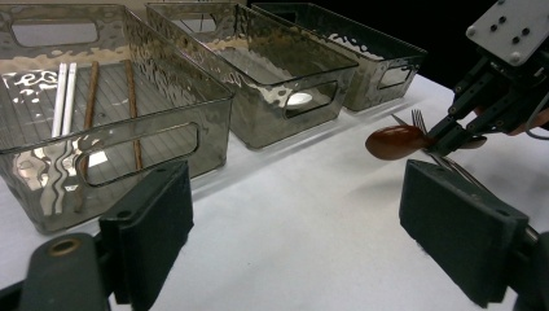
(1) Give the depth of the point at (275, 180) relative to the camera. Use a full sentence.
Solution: The camera sees the point at (275, 180) at a depth of 27.0 cm.
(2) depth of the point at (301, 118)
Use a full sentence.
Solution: The z-distance from the camera to the point at (301, 118) is 31.7 cm.
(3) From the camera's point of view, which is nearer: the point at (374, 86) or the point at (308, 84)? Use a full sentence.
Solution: Between the point at (374, 86) and the point at (308, 84), the one that comes first in depth is the point at (308, 84).
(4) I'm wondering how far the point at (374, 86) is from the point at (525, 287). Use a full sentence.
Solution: The distance separating the point at (525, 287) and the point at (374, 86) is roughly 35.5 cm.
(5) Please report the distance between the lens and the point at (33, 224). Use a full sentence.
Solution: Measured from the camera, the point at (33, 224) is 19.7 cm away.
